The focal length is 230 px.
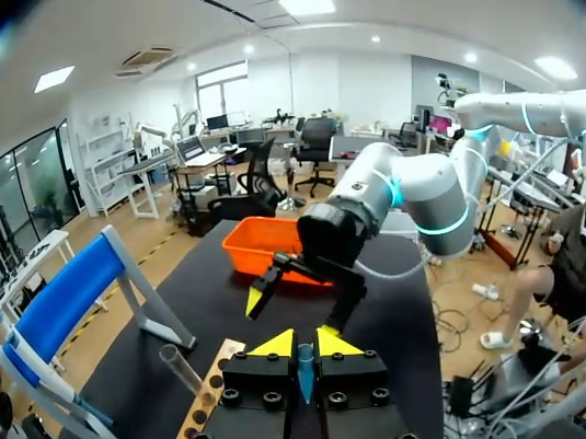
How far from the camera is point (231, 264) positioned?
0.62m

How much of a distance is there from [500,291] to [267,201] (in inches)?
77.98

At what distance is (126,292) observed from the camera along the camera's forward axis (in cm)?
35.8

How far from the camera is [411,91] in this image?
13.173 feet

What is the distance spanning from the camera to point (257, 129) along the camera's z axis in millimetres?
5083

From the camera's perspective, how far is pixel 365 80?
4.19 meters

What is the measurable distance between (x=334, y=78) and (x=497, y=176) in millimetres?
3972

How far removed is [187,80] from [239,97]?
1719 mm

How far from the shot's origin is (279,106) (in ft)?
16.32

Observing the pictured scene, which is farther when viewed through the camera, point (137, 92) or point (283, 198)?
point (137, 92)

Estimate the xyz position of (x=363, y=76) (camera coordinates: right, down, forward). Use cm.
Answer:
(143.4, -312.9, 415.1)

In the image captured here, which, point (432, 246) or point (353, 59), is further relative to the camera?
point (353, 59)

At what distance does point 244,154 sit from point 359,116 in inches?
104.46

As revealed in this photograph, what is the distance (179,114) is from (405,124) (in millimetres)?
3972

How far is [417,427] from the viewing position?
0.21m

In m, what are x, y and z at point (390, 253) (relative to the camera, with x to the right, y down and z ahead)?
(0.277, 0.093, 0.617)

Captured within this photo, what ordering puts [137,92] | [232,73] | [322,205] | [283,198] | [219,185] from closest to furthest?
[322,205]
[283,198]
[219,185]
[137,92]
[232,73]

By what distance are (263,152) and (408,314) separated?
135.3 centimetres

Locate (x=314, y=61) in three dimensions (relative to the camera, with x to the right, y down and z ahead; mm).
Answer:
(425, -3502, 4257)

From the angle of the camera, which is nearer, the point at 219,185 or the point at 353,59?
the point at 219,185

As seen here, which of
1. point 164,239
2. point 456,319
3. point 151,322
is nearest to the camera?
point 151,322

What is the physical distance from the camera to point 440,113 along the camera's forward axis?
13.171 feet

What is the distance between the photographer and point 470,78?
336.1 centimetres
